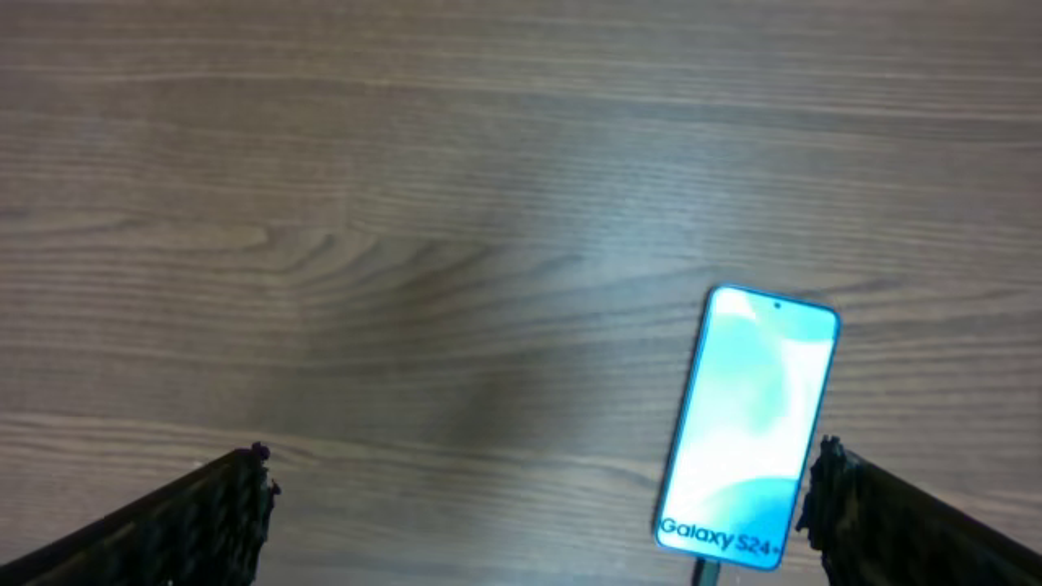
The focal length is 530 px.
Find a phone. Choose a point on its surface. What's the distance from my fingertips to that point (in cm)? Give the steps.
Where the fingertips would meet: pixel (517, 481), depth: about 9.5 cm
Phone: pixel (769, 339), depth: about 30.0 cm
Forward = object depth - fingertip depth = 30.0 - 9.5 = 20.5 cm
Right of the fingertips: about 14.1 cm
Down from the fingertips: about -0.8 cm
Straight-line distance = sqrt(forward^2 + right^2 + down^2) = sqrt(20.5^2 + 14.1^2 + (-0.8)^2) = 24.9 cm
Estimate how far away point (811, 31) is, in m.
0.30
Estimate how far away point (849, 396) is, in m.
0.31
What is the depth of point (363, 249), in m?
0.31
